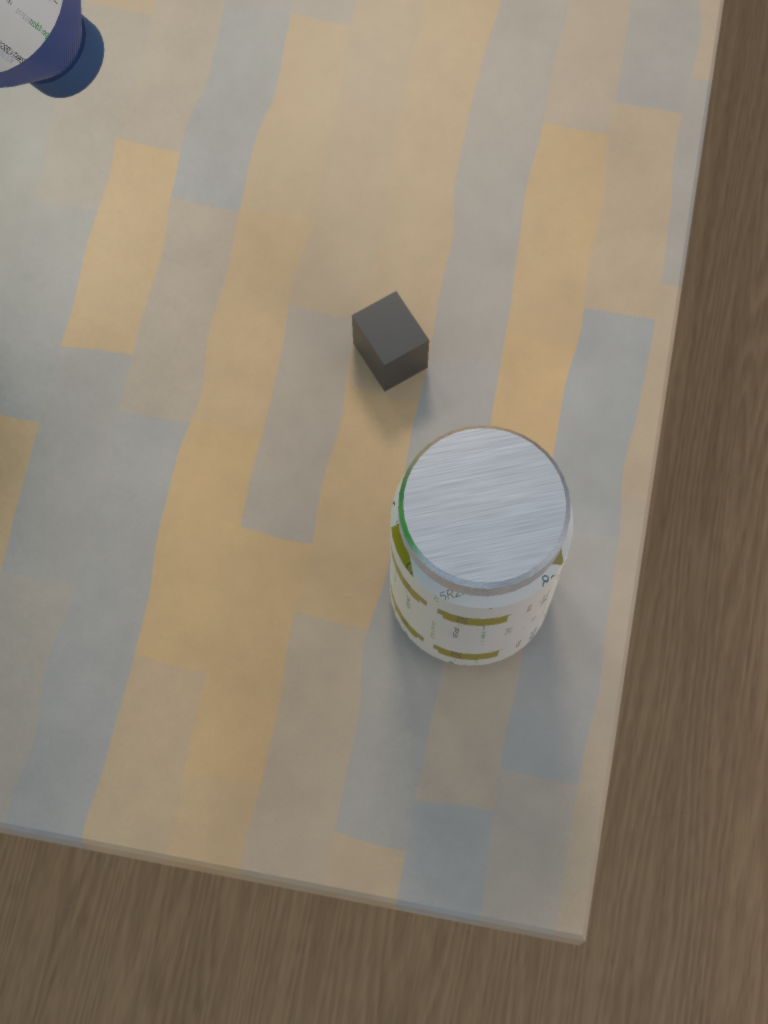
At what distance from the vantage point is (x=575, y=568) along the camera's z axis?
2.514 feet

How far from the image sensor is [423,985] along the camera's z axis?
131.5 centimetres

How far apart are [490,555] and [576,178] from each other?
0.273 metres

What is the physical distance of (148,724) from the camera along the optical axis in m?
0.743

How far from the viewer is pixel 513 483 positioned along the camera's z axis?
0.648 meters

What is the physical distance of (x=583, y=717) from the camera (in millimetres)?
744

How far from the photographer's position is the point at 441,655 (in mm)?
739

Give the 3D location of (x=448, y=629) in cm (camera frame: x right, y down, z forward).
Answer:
(2.7, 4.9, 69.3)

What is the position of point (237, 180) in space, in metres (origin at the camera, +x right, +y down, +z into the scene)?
(-0.074, -0.167, 0.832)

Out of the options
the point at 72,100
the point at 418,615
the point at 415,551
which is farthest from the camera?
the point at 72,100

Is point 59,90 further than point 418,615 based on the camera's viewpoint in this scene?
No

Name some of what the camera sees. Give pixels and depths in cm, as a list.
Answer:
- jar [478, 544]: 64.0 cm

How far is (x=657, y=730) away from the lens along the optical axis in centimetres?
138.0

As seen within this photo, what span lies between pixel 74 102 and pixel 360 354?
8.04 inches

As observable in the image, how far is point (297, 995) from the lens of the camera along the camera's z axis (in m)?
1.312

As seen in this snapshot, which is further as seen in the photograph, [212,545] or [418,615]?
[212,545]

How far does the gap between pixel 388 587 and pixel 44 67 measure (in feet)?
1.021

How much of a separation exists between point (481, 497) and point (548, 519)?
27 mm
